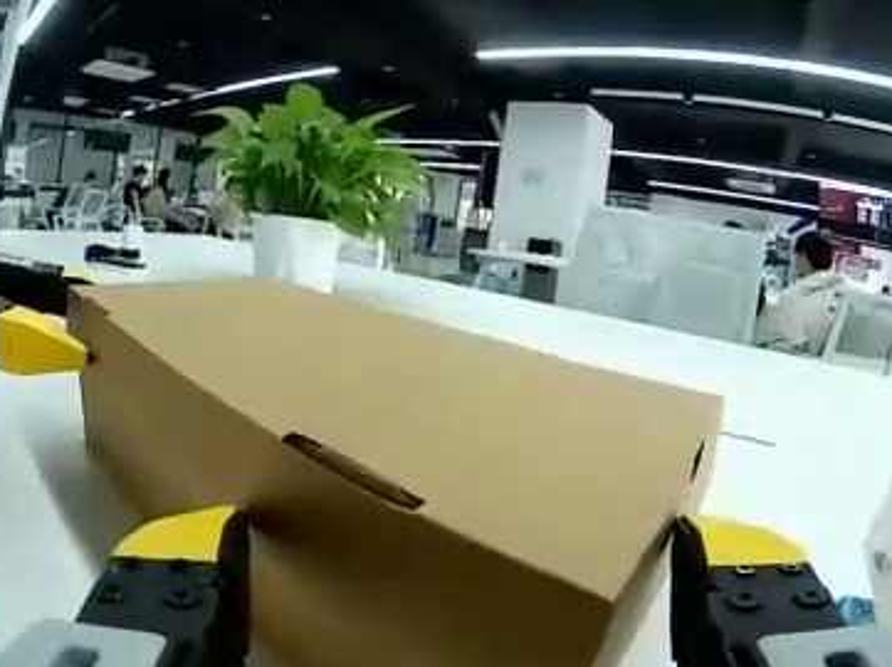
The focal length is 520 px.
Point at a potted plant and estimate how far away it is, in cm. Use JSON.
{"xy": [310, 171], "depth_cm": 74.2}
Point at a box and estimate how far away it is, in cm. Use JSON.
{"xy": [463, 500], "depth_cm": 9.6}
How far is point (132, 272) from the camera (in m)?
0.798
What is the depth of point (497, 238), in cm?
535.1
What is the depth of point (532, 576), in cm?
7.6
